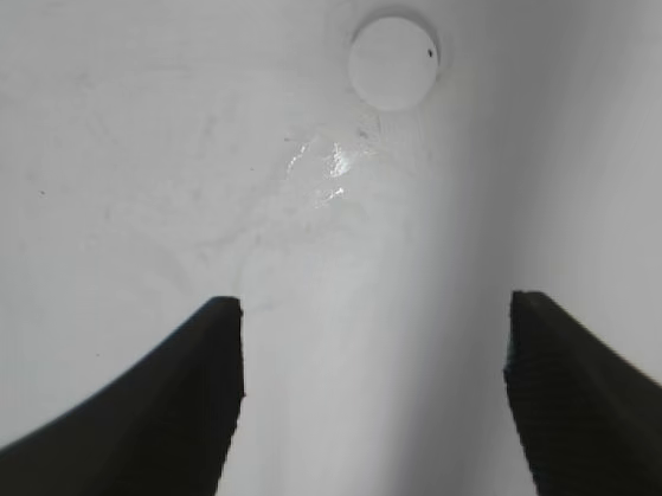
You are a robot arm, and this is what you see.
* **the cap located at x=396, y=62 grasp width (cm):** 4.1
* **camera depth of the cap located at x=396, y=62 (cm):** 25.3
